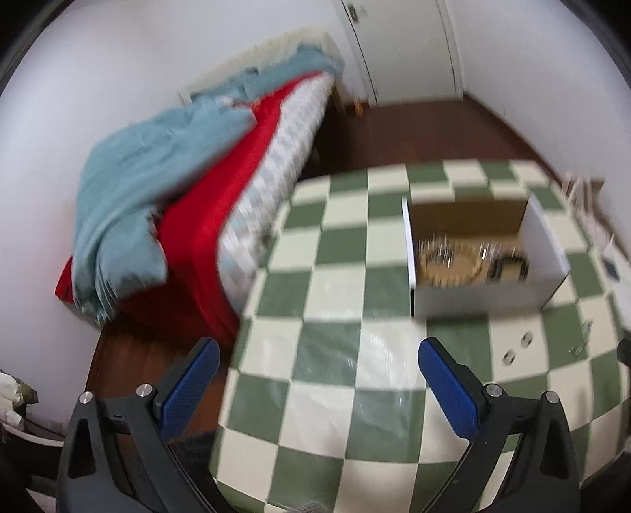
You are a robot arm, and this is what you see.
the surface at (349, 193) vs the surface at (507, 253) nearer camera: The surface at (507, 253).
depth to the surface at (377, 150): 1.29 meters.
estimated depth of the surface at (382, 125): 1.49 meters.
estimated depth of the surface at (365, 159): 1.26 meters.
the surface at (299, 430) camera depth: 0.21 meters.
